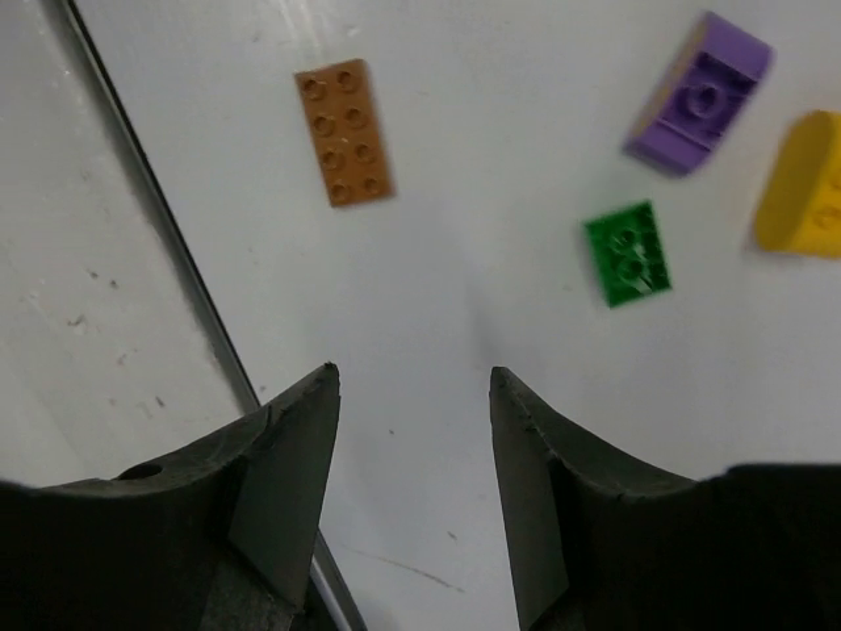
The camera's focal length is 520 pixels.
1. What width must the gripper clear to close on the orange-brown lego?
About 3.2 centimetres
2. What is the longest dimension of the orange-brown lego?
About 6.3 centimetres
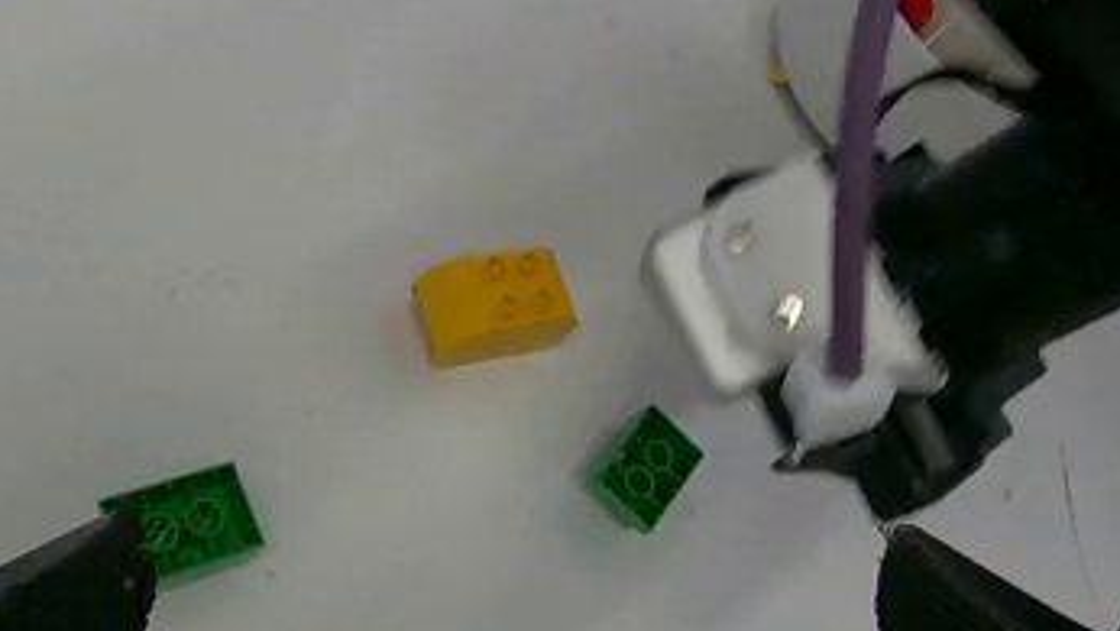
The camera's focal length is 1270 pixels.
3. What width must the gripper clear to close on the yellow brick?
About 4.0 centimetres
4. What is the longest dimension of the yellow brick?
About 5.9 centimetres
